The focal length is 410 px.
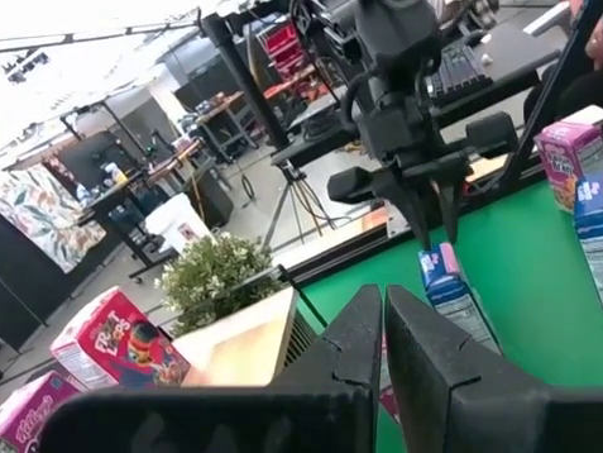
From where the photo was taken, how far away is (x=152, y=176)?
4.12 meters

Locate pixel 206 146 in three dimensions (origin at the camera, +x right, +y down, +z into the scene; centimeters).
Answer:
(-110.8, -95.1, 501.0)

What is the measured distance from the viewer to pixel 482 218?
25.03 inches

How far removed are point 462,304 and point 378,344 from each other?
354 mm

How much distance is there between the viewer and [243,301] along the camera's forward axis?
1.773 ft

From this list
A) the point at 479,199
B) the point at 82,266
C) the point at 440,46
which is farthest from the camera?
the point at 82,266

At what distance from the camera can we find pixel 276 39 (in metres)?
4.74

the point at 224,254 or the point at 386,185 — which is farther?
the point at 224,254

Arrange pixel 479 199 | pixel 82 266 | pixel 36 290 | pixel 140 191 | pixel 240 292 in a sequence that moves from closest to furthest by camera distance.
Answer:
1. pixel 240 292
2. pixel 479 199
3. pixel 140 191
4. pixel 36 290
5. pixel 82 266

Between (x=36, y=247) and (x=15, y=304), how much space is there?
640 mm

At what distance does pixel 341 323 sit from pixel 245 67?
1.13m

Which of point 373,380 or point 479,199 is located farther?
point 479,199

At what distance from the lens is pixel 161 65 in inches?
184.28

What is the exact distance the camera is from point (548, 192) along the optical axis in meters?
0.59

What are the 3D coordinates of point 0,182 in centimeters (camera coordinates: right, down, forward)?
(-300.7, -43.7, 443.1)

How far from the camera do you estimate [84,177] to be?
400.3 cm

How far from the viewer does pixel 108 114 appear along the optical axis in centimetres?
456.3

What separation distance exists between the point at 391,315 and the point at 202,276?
48.1 cm

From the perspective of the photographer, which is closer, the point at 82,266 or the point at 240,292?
the point at 240,292

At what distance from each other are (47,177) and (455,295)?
5.28m

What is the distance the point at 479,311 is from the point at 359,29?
28.8cm

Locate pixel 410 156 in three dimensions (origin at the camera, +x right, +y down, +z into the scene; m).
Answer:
(0.103, -0.066, 0.380)

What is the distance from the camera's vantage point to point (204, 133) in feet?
16.24
